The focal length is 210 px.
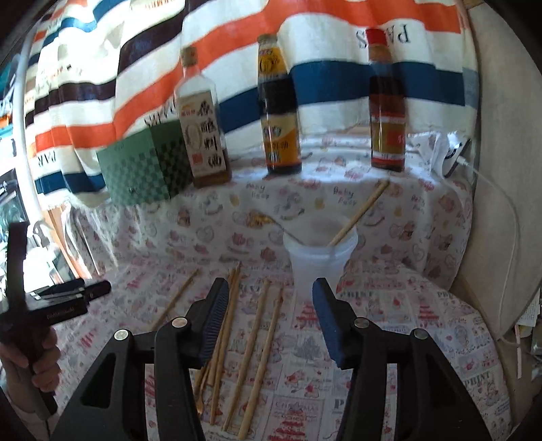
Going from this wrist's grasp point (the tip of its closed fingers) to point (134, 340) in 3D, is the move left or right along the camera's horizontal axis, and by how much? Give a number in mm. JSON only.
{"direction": "left", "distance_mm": 56}

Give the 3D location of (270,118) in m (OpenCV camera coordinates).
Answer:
(-0.002, -0.167, 0.284)

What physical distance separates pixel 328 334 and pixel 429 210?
30.0 cm

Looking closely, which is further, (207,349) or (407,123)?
(407,123)

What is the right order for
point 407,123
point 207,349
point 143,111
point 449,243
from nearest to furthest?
point 207,349
point 407,123
point 449,243
point 143,111

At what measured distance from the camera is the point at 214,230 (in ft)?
1.184

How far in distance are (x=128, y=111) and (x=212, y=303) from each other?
463mm

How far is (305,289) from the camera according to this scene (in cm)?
27.9

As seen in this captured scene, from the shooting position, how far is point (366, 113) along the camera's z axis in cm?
28.1

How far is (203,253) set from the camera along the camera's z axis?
0.393 meters

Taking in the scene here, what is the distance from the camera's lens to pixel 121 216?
0.384m

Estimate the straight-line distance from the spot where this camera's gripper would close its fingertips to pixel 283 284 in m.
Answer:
0.204

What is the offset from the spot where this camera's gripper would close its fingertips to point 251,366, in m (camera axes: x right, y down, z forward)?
(-0.024, 0.124, 0.075)

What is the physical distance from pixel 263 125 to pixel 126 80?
31.6cm

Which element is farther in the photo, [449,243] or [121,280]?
[121,280]

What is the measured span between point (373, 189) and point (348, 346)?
0.267 metres

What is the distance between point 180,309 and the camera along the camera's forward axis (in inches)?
11.54

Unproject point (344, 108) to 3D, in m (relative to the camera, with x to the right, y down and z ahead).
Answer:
(0.102, -0.168, 0.243)

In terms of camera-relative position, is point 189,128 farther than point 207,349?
Yes

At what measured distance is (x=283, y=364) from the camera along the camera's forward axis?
0.668ft

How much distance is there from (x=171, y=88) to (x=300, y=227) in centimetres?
38.5

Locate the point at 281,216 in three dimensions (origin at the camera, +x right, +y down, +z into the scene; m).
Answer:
(0.016, -0.019, 0.327)

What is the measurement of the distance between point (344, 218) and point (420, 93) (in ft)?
0.787

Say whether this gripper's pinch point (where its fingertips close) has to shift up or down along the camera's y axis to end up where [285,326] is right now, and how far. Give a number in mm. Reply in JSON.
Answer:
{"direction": "down", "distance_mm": 93}

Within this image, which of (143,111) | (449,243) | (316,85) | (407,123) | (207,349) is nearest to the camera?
(207,349)

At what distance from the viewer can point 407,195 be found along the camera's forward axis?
0.884 ft

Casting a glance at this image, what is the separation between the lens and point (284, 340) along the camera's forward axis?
0.767ft
